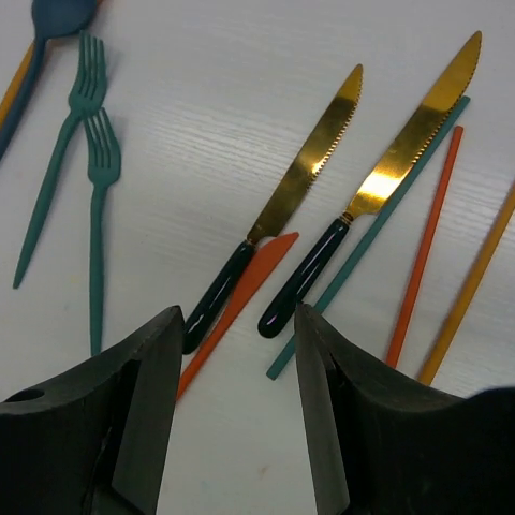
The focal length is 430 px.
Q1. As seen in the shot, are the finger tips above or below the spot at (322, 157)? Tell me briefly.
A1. In the shot, the finger tips are below the spot at (322, 157).

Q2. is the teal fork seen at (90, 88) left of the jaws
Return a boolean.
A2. true

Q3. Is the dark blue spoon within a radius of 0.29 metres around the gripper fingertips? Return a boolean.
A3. true

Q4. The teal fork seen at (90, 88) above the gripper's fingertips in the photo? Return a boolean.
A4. True.

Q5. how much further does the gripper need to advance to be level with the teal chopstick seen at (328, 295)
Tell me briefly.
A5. About 0.060 metres along the axis.

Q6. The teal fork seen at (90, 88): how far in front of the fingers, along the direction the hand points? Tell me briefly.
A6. Roughly 0.171 metres ahead of the tips.

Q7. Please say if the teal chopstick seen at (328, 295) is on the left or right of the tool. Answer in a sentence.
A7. I'd say right.

